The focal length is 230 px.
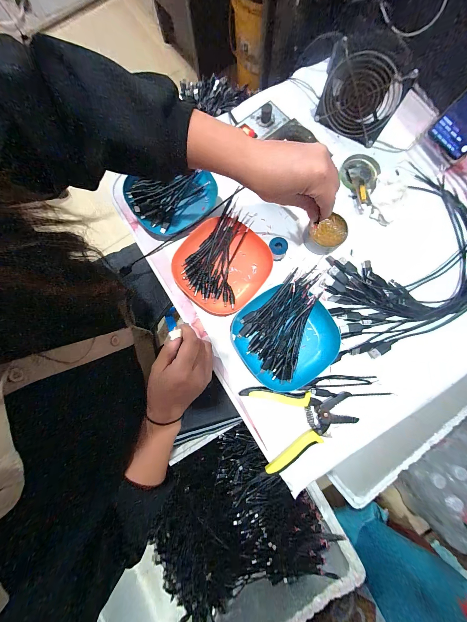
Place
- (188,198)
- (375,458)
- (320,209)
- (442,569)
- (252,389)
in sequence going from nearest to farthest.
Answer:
(320,209) → (252,389) → (188,198) → (442,569) → (375,458)

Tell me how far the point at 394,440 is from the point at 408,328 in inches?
17.41

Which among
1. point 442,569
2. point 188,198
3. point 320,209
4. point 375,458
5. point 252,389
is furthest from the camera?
point 375,458

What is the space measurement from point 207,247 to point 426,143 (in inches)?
16.64

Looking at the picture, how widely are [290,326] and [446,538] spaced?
31.01 inches

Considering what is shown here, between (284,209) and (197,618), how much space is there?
977 millimetres

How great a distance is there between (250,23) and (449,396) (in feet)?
4.51

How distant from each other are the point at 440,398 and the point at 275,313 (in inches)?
24.69

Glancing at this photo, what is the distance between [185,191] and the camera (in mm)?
387

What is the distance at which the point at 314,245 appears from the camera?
0.38m

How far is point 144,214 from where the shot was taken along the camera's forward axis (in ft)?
1.24

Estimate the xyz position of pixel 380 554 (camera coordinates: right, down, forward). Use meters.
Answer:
(0.329, 0.544, 0.506)

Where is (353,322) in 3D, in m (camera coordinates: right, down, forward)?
(0.186, 0.017, 0.352)

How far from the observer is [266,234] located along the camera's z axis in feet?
1.27

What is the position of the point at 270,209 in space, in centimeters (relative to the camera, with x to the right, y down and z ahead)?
(6.4, -17.6, 39.2)

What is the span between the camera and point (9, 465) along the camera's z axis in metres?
0.13

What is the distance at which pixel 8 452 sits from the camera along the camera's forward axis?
0.442 feet

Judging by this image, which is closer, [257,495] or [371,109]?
[371,109]

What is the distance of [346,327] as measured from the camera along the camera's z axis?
0.35m

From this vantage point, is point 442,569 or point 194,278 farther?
point 442,569

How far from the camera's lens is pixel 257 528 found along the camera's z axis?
1.587ft

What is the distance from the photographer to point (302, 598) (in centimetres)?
48.6
